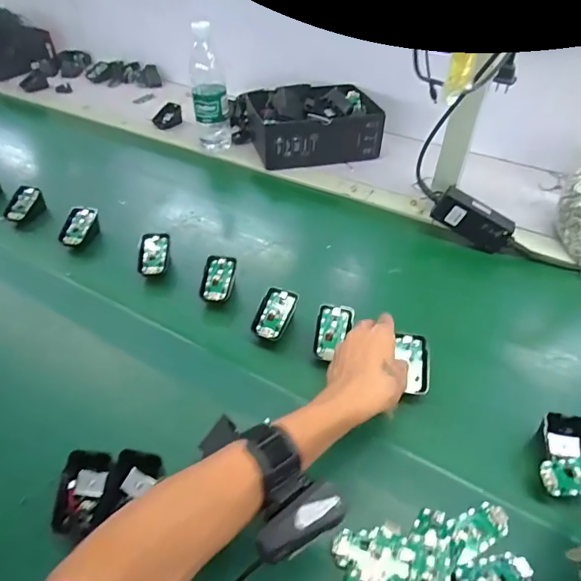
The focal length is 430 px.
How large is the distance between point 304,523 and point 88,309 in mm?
542

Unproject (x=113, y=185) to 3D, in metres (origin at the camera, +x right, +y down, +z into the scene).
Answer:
(-0.321, -0.191, 0.777)

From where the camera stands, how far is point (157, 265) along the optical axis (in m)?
0.620

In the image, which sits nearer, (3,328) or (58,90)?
(3,328)

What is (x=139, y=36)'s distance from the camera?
117.6 centimetres

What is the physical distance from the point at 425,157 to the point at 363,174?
0.119 m

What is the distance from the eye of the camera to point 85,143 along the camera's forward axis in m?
0.811

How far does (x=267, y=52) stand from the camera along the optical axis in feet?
3.744

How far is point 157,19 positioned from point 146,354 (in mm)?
888

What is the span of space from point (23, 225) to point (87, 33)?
885 mm

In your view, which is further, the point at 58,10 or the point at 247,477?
the point at 58,10

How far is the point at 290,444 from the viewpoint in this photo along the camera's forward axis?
0.324 metres

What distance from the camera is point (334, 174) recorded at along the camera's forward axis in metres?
0.824

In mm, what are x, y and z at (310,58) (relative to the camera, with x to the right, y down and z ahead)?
(55, -629, 1165)

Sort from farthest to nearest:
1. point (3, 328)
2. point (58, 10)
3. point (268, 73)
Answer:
point (58, 10) > point (268, 73) > point (3, 328)

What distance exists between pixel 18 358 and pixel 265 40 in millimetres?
971

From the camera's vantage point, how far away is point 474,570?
354mm

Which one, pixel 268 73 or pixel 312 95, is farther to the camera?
pixel 268 73

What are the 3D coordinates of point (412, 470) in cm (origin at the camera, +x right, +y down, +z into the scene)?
(18.9, 27.8, 66.1)

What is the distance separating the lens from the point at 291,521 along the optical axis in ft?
1.003

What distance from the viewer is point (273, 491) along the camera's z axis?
0.319 m

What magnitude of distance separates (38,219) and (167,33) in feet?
2.287

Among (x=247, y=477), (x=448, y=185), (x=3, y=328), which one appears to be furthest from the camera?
(x=448, y=185)
